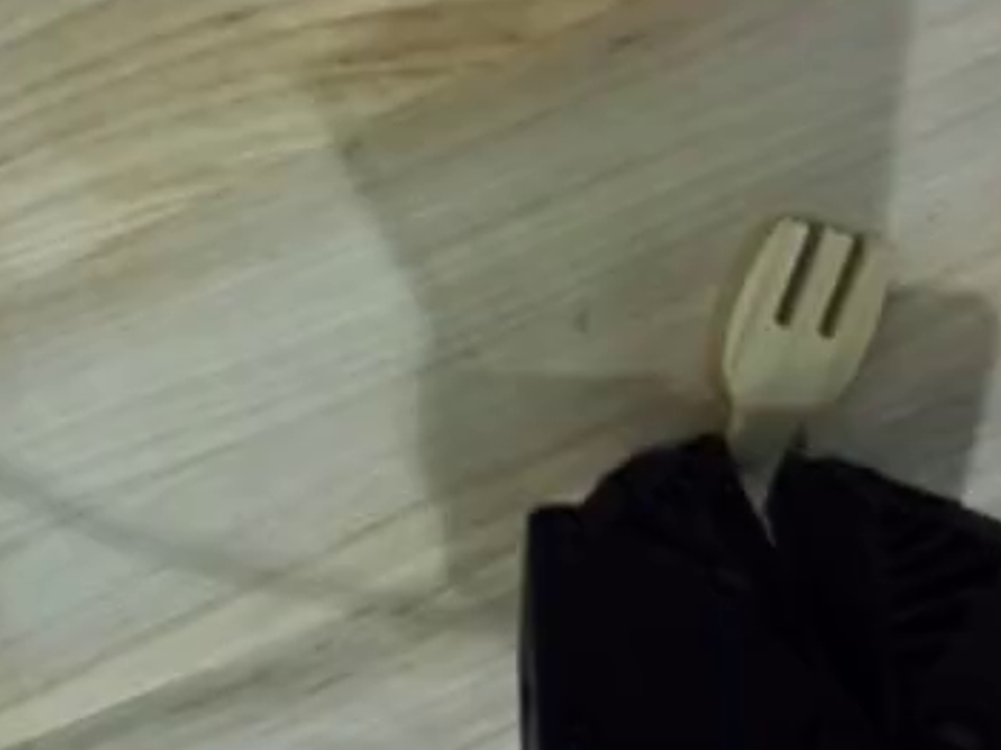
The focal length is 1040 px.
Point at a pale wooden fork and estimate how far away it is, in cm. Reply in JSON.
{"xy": [802, 317], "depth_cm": 20.1}
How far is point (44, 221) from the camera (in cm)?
18.6
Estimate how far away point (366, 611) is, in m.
0.223
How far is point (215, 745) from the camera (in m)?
0.238
